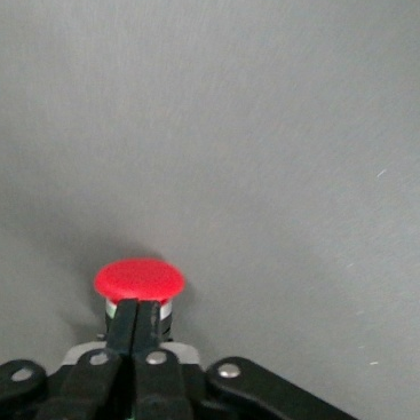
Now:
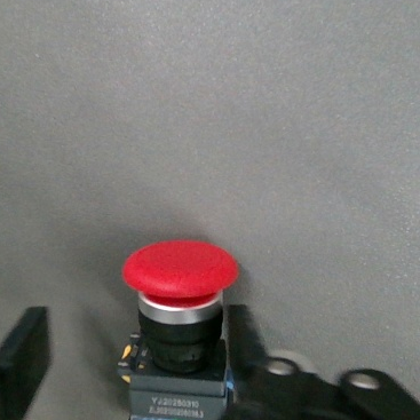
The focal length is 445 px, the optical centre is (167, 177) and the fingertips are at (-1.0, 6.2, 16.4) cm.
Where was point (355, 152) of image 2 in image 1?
[274, 195]
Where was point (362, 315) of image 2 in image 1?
[278, 318]
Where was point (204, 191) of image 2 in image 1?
[160, 219]
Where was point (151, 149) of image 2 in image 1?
[119, 185]
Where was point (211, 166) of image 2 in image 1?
[166, 200]
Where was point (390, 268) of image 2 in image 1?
[299, 283]
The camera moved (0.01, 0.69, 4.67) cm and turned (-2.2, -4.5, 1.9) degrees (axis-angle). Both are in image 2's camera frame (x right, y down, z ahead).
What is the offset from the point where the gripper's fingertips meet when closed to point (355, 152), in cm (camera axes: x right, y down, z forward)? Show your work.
In image 1: (274, 195)
Lens distortion: small
Without the rotation = (274, 195) rotated by (2.2, 4.5, -1.9) degrees = (312, 174)
Disparity in x = 312 − 355 = -43 px
Pixels from centre = 312 − 167 = 145 px
Depth = (focal length × move right − pixels from centre × move ahead) ÷ disparity = (445 × 0.01 − 145 × 4.67) ÷ (-43) = (4.45 − 677.15) ÷ (-43) = -672.7 ÷ (-43) = 15.6 cm
Right of the camera = (x − centre x) × depth ÷ focal length = (355 − 167) × 15.6 ÷ 445 = 6.6 cm
Down from the camera = (y − centre y) × depth ÷ focal length = (152 − 177) × 15.6 ÷ 445 = -0.9 cm
Offset = (right, down, depth) − fingertips = (6.6, -0.9, 15.6) − (-1.0, 6.2, 16.4) = (7.6, -7.1, -0.8) cm
Between the fingers? no
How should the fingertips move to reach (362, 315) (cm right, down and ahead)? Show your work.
In image 1: (278, 318)
Lens distortion: small
Without the rotation = (278, 318) rotated by (2.2, 4.5, -1.9) degrees = (319, 298)
Disparity in x = 319 − 362 = -43 px
Pixels from centre = 319 − 167 = 152 px
Depth = (focal length × move right − pixels from centre × move ahead) ÷ disparity = (445 × 0.01 − 152 × 4.67) ÷ (-43) = (4.45 − 709.84) ÷ (-43) = -705.39 ÷ (-43) = 16.4 cm
Right of the camera = (x − centre x) × depth ÷ focal length = (362 − 167) × 16.4 ÷ 445 = 7.2 cm
Down from the camera = (y − centre y) × depth ÷ focal length = (315 − 177) × 16.4 ÷ 445 = 5.1 cm
Offset = (right, down, depth) − fingertips = (7.2, 5.1, 16.4) − (-1.0, 6.2, 16.4) = (8.2, -1.1, 0.0) cm
Between the fingers? no
